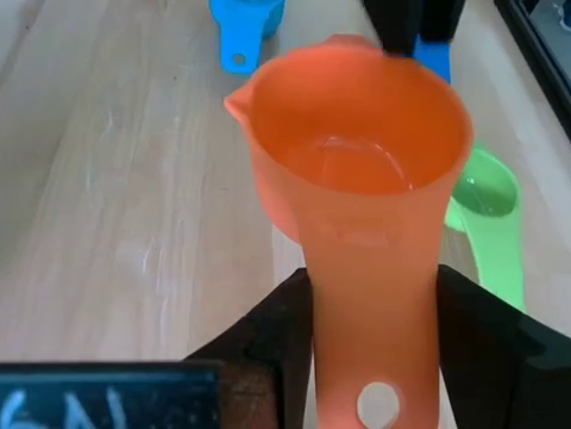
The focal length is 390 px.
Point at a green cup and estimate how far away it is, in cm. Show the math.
Pixel: (483, 215)
Edges: (457, 230), (520, 228)
Size in the image = √((520 − 457)² + (230 − 228)²) = 63 px
True size ≈ 4.3 cm
Depth = focal length × true size / size in the image = 390 × 4.3 / 63 = 26.6 cm
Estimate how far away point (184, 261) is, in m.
0.231
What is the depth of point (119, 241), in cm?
22.9
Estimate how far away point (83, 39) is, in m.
0.309
